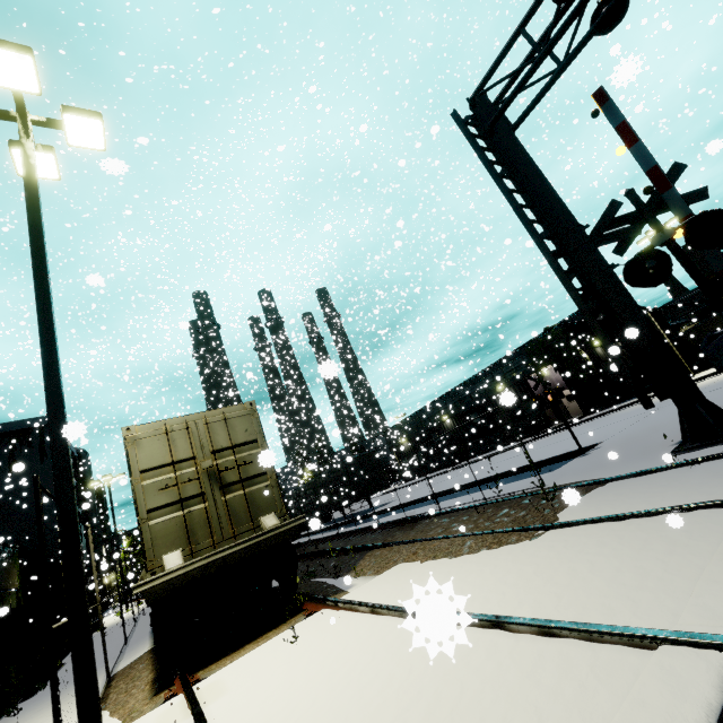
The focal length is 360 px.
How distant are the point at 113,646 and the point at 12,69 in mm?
16118

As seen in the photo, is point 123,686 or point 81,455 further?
point 81,455

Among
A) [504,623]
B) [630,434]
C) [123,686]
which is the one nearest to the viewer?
[504,623]

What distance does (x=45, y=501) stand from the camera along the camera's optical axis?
24.2ft

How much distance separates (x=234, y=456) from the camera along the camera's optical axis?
7.39 metres

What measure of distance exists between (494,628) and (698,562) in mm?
1682

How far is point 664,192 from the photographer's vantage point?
7.49 meters

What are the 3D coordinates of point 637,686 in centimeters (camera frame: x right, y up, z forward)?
(145, -170, 190)

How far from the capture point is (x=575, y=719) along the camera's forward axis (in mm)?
1877

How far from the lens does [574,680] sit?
2137 millimetres

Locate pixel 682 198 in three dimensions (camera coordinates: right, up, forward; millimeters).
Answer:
(6491, 3297, 7301)

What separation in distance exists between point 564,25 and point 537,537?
357 inches

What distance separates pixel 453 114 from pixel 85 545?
53333mm

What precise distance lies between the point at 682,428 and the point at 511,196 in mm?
5771

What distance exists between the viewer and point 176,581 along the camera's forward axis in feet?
19.2

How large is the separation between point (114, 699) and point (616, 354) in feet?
34.6

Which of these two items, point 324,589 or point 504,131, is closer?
point 324,589

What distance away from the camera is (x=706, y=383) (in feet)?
64.3

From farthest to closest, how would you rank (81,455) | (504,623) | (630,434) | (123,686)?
(81,455)
(630,434)
(123,686)
(504,623)

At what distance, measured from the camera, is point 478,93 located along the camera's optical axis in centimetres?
850

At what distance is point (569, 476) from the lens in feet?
27.3

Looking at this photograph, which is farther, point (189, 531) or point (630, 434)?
point (630, 434)

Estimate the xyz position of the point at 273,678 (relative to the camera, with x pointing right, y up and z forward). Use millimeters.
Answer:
(-956, -3460, 3947)
